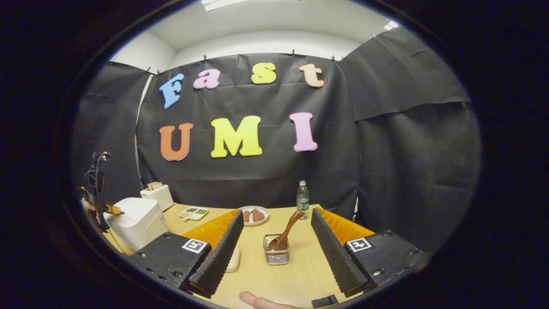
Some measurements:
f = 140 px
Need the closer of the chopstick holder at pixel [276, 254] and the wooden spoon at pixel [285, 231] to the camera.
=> chopstick holder
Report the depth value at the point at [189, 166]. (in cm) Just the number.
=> 82.7
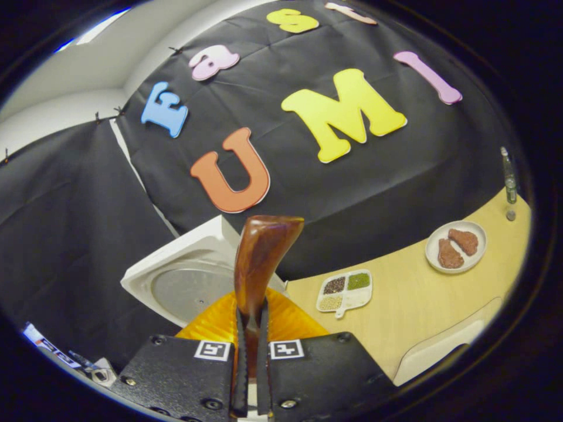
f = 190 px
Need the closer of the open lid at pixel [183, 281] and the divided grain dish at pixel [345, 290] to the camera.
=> open lid
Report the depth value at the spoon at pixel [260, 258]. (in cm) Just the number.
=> 8.2
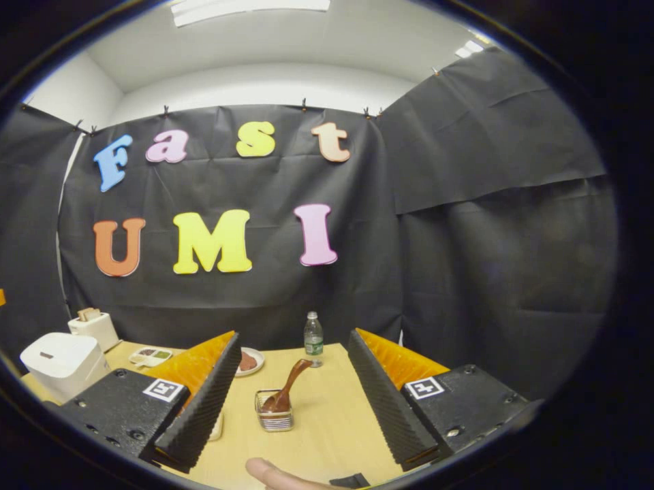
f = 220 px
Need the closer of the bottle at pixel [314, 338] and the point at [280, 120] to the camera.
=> bottle at pixel [314, 338]
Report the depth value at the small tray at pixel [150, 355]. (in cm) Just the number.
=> 50.3
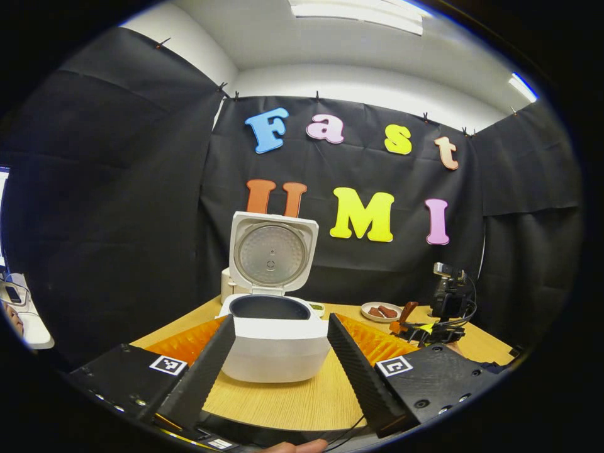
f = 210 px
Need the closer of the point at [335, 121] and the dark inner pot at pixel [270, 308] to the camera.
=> dark inner pot at pixel [270, 308]
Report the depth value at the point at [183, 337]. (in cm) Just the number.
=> 9.1
